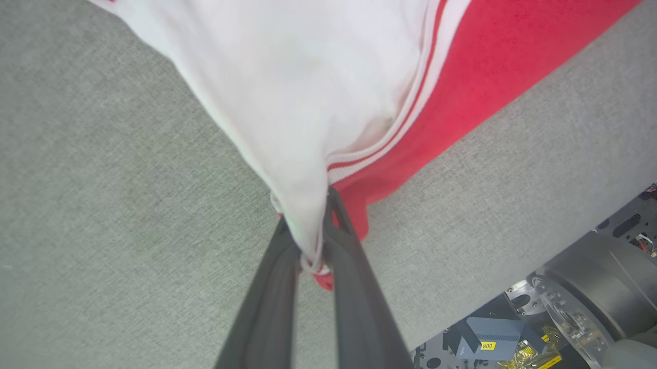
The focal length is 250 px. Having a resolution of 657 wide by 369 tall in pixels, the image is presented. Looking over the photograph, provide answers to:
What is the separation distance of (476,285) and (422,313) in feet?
0.13

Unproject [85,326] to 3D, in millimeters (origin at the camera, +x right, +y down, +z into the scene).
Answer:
(-156, 97, 150)

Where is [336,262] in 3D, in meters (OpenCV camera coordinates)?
(0.002, 0.024, 0.071)

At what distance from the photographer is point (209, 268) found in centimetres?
14.2

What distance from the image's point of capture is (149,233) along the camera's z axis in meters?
0.14

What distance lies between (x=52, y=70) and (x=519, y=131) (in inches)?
9.50

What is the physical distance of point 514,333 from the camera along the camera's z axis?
0.41 metres

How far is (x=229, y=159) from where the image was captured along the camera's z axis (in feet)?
0.42

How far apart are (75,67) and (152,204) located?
76mm

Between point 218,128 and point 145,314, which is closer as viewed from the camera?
point 218,128

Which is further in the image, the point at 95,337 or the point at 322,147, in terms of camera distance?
the point at 95,337

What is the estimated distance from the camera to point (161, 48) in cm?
11.3

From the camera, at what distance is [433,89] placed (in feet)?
0.39

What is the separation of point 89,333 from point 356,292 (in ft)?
0.66

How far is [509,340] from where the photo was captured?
1.344ft

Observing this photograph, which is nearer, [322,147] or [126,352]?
[322,147]

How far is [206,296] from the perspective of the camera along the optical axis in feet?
0.48
